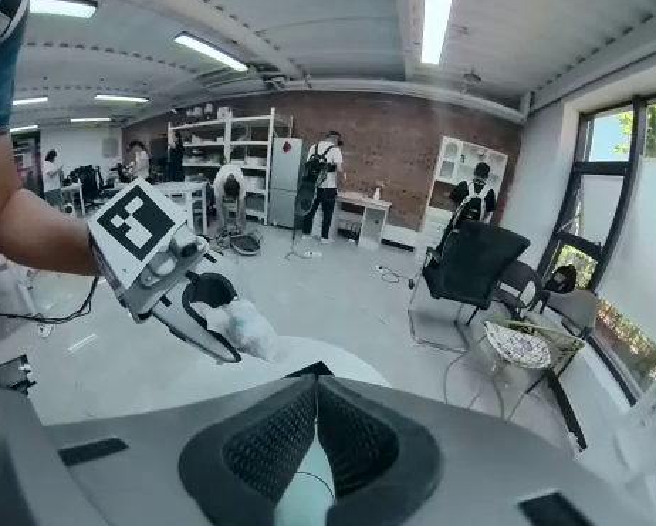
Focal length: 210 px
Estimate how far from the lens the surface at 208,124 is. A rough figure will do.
368 cm.
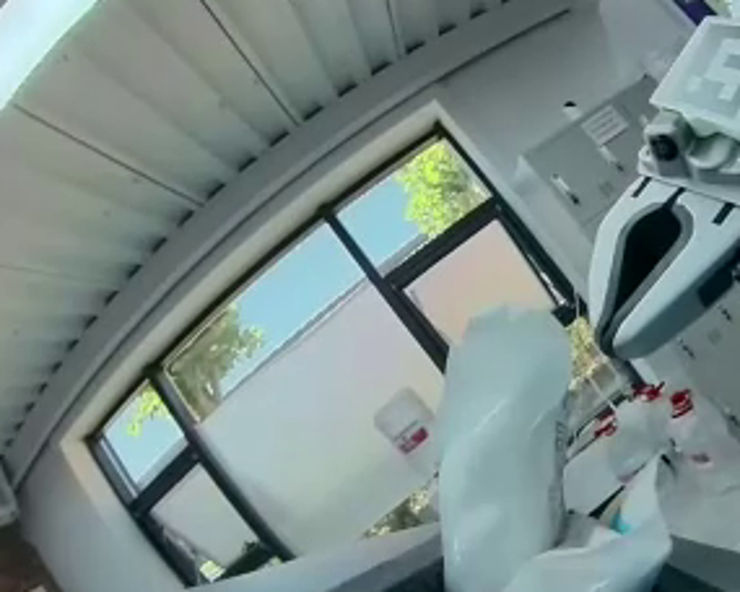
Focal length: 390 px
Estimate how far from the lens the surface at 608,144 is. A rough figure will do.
174 cm.
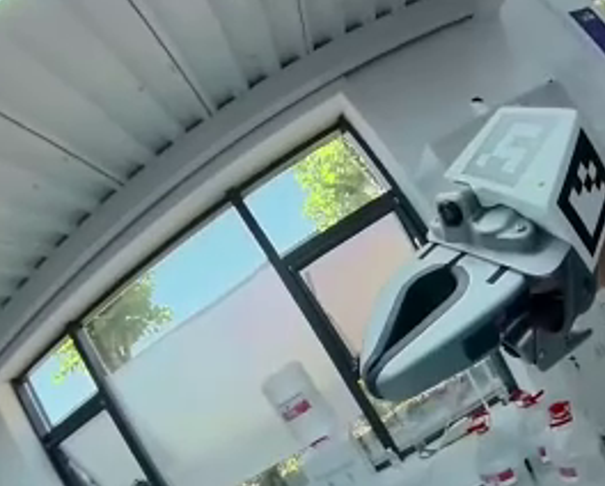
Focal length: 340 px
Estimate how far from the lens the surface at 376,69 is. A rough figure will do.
261 cm.
